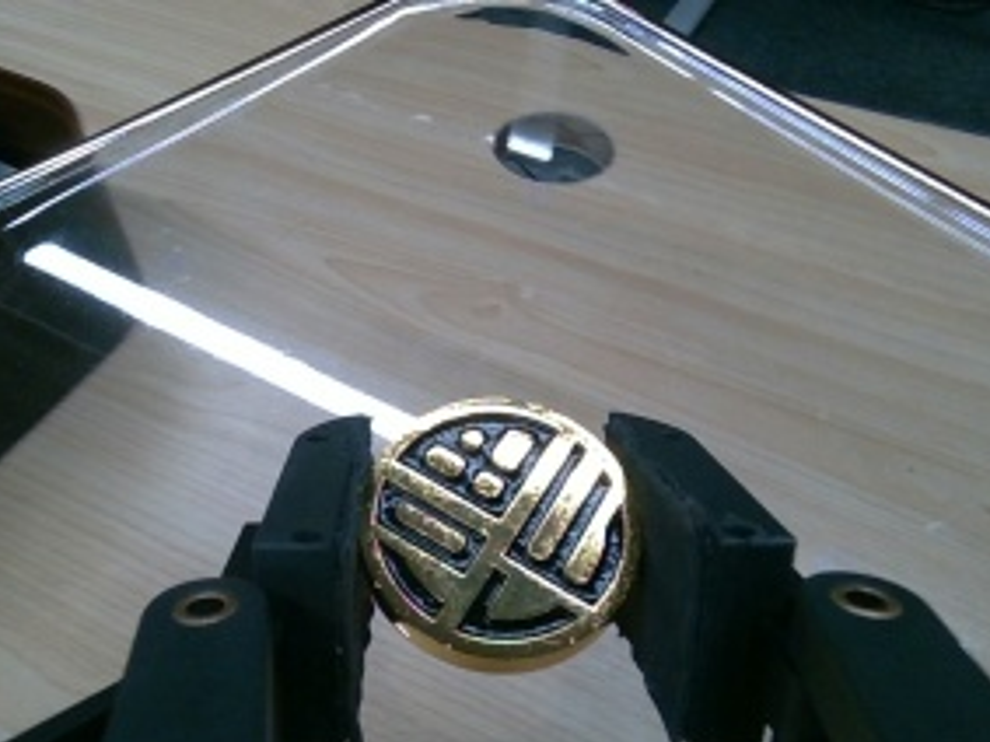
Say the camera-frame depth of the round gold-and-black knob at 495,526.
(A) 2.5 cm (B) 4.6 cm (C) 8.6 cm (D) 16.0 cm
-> C
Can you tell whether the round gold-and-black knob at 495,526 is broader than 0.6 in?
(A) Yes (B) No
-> A
